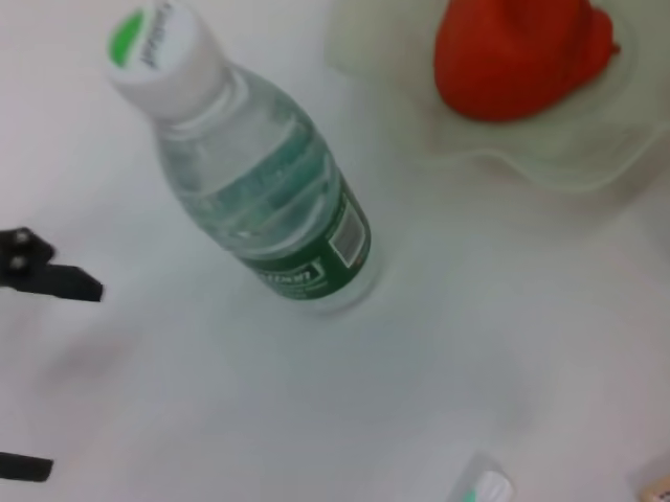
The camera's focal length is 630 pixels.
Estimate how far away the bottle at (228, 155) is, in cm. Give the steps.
Physical size ≈ 5.4 cm
Endpoints: (174, 192), (299, 109)
Size in the image = sqrt((299 - 174)^2 + (192 - 109)^2) = 150 px
Distance = focal length * physical size / size in the image = 630 * 5.4 / 150 = 22.7 cm
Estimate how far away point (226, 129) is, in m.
0.199
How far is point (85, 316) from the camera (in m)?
0.362
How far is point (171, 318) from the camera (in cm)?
34.7
